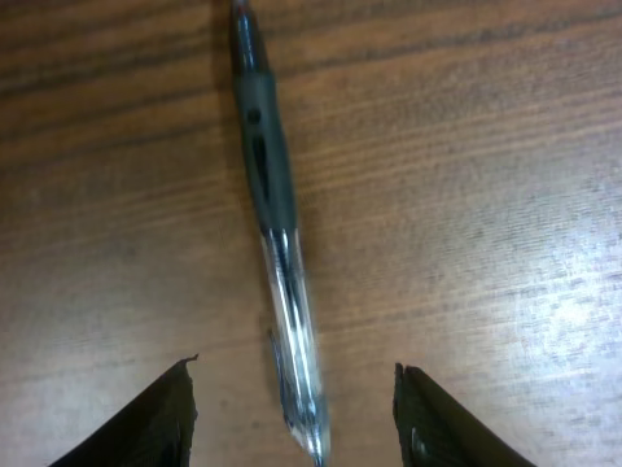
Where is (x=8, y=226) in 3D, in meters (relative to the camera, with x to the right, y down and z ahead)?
(-0.092, -0.002, 0.123)

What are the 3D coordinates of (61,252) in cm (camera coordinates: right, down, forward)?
(-7.6, 0.6, 12.6)

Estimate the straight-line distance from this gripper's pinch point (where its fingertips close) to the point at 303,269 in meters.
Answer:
0.038

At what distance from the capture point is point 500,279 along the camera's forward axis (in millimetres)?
126

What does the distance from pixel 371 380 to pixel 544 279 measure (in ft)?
0.202

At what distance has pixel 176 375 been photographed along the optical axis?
0.083 metres

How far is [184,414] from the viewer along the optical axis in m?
0.087

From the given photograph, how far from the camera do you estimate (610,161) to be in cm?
11.4

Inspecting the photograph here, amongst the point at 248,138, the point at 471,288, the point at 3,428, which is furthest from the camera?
the point at 3,428

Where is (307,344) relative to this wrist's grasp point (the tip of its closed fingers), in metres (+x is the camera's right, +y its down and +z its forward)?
(0.002, 0.000, 0.036)

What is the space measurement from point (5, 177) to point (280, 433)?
120 millimetres

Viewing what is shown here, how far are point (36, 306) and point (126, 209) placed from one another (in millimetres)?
47

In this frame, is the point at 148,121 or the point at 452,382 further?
the point at 452,382

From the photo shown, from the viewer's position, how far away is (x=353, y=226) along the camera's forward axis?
0.399 ft

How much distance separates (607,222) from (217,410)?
0.134m

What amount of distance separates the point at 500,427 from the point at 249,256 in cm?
10.3

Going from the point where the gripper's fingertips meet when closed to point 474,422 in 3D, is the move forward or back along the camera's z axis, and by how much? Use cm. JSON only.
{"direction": "back", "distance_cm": 2.7}

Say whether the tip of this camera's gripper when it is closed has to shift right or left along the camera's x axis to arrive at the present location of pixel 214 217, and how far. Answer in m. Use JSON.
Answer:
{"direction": "left", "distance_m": 0.025}

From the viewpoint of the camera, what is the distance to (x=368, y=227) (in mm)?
122

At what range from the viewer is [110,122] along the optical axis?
0.370 ft

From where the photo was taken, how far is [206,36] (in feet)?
0.347

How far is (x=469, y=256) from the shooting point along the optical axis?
0.124m

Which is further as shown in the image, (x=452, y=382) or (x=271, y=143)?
(x=452, y=382)

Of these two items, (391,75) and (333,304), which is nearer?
(391,75)

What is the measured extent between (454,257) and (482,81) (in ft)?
0.159

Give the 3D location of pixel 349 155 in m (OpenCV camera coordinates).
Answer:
(0.010, -0.021, 0.115)

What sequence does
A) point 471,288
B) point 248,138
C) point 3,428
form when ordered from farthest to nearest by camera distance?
point 3,428
point 471,288
point 248,138
